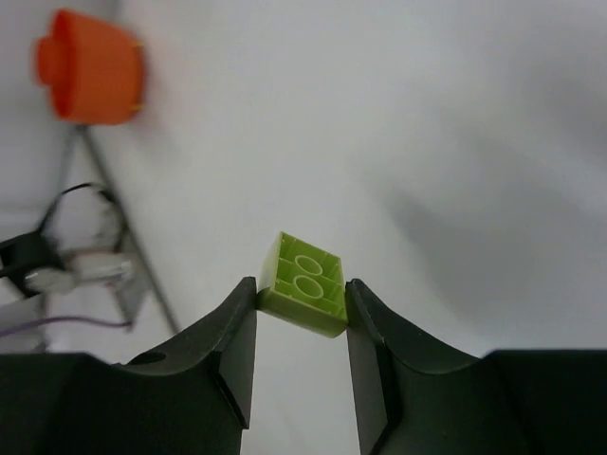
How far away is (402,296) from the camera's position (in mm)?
289

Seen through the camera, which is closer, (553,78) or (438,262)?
(553,78)

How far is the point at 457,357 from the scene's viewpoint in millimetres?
73

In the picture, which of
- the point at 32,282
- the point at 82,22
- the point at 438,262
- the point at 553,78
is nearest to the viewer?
the point at 553,78

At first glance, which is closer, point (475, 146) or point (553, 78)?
point (553, 78)

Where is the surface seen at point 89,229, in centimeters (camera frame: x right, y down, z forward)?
(-43.4, -0.4, 72.8)

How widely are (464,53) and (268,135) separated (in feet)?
0.643

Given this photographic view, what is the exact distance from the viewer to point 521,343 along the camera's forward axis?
0.771 ft

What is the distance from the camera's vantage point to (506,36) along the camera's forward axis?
227 mm

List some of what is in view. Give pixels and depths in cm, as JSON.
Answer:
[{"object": "lime-green lego", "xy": [305, 283], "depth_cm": 14.0}]

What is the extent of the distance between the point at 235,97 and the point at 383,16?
0.186 metres

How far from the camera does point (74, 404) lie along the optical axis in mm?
34

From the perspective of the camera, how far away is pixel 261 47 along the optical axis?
374 mm

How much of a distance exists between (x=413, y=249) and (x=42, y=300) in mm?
956

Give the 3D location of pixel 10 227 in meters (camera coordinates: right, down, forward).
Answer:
(-0.715, -0.012, 0.881)

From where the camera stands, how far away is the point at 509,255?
0.773ft

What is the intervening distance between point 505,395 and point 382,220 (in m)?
0.263

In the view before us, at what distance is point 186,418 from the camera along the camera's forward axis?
5.6cm
